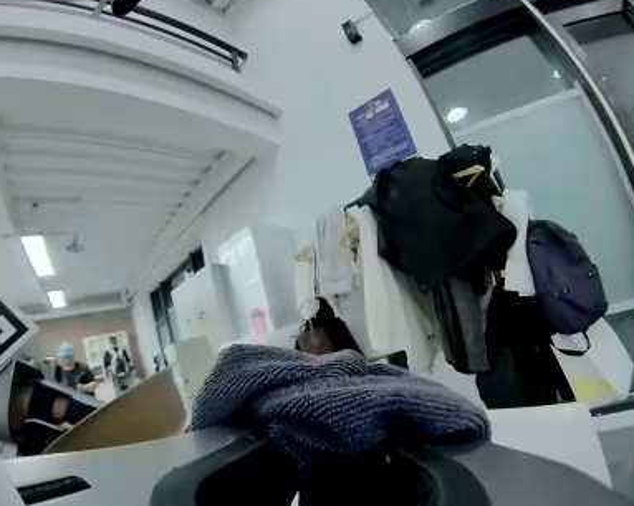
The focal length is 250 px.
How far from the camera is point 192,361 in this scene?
1.67 m

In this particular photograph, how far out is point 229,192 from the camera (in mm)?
2320

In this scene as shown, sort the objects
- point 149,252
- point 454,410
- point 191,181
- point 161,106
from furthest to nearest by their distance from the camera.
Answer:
point 149,252 > point 191,181 > point 161,106 > point 454,410

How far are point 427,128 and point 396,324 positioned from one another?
998mm

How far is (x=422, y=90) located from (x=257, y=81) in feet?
5.35

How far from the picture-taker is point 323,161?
159.6 centimetres

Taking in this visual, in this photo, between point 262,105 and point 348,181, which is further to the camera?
point 262,105

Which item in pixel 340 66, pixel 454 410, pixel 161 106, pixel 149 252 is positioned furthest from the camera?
pixel 149 252

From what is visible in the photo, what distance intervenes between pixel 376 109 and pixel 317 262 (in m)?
0.95

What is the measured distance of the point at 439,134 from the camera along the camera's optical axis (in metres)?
1.14

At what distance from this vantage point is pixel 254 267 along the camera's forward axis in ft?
4.84

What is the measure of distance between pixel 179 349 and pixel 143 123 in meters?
1.58

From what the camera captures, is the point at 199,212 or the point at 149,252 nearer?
the point at 199,212

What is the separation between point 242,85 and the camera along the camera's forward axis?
5.494 feet

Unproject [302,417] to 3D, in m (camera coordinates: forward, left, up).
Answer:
(0.070, 0.005, -0.053)

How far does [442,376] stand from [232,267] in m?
1.43

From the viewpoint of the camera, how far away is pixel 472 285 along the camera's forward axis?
29.69 inches

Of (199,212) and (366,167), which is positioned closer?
(366,167)

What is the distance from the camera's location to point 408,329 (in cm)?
89.0

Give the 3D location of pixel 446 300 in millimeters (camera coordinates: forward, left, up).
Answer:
(817, -459, -158)

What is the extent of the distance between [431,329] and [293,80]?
6.616 feet

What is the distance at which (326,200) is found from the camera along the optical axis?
156.5 cm

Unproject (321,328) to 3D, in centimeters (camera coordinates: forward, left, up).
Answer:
(124.7, -2.6, -38.7)
